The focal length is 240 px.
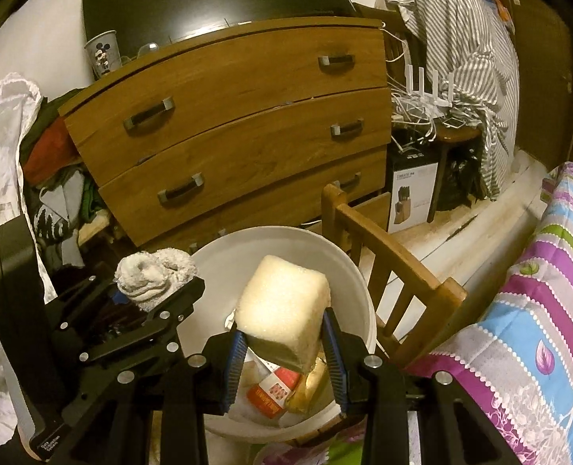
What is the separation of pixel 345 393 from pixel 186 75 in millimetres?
509

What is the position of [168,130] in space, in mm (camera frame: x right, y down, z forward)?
(-231, -207, 413)

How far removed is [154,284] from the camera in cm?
14.3

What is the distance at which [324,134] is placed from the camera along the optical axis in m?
0.568

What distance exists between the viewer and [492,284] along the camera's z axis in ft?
2.223

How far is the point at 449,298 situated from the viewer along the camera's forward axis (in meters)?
0.195

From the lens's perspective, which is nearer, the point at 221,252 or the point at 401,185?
the point at 221,252

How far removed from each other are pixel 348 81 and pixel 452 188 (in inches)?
27.47

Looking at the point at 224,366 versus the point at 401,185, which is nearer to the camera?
the point at 224,366

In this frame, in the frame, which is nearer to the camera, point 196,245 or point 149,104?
point 149,104

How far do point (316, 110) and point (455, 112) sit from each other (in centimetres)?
74.9

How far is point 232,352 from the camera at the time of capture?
0.082m

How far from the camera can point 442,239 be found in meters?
0.876

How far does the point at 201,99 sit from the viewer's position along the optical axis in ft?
1.334

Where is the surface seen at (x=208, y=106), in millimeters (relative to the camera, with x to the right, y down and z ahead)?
(-153, -254, 422)

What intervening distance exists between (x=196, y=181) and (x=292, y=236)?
292 mm

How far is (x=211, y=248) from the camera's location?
304mm

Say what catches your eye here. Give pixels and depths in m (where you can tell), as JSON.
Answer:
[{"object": "box", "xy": [412, 185], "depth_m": 0.799}, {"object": "pale yellow sponge block", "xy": [282, 304], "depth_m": 0.100}, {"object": "striped floral cover", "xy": [531, 320]}]
